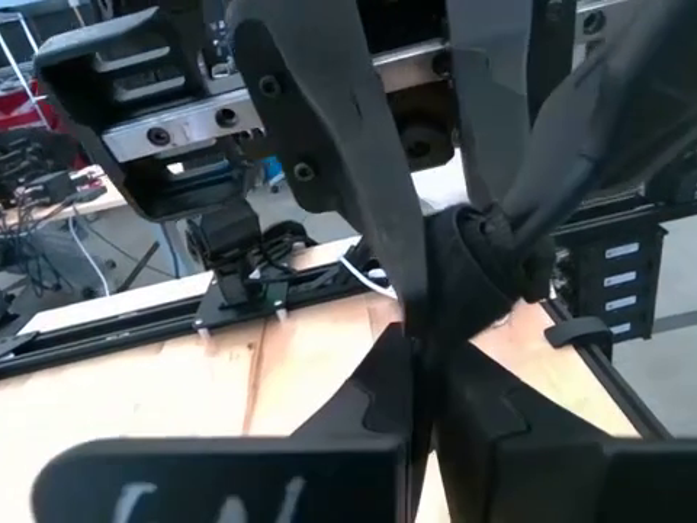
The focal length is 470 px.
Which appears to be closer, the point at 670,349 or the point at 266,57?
the point at 266,57

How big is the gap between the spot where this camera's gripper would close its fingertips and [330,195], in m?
0.050

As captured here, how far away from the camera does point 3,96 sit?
4.299m

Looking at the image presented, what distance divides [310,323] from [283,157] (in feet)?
1.608

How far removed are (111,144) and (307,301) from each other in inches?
20.02

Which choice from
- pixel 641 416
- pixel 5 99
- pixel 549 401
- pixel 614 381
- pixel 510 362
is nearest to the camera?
pixel 549 401

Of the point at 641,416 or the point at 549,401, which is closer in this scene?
the point at 549,401

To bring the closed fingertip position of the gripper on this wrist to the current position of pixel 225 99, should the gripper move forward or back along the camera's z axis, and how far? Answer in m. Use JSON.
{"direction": "forward", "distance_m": 0.020}

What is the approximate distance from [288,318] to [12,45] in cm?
498.5

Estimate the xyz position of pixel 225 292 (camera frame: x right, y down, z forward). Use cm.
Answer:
(-16.2, 4.2, 63.8)

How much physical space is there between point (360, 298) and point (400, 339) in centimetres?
52.8

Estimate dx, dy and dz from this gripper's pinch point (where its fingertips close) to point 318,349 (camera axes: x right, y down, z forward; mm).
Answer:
(-51, 82, 439)

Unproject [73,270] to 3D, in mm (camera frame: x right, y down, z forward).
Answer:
(-1548, 54, 2742)

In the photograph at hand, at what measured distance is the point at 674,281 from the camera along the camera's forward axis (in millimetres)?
1889

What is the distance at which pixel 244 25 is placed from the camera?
0.103 meters

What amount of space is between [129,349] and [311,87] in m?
0.642

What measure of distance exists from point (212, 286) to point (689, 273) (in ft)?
6.713

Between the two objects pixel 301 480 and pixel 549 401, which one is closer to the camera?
pixel 301 480

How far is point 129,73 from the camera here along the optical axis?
126mm

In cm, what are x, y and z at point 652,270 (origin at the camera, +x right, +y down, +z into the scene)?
(42.8, 1.3, 63.1)

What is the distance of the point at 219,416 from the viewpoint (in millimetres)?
489

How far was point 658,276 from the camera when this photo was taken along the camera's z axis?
63.7 centimetres

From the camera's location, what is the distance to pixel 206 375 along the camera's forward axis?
1.831ft

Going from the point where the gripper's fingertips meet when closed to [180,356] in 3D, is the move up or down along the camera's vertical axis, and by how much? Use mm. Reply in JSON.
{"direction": "down", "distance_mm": 100}

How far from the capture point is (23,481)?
47.9 cm

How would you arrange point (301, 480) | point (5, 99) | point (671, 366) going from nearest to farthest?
point (301, 480)
point (671, 366)
point (5, 99)

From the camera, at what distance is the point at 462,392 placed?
0.234ft
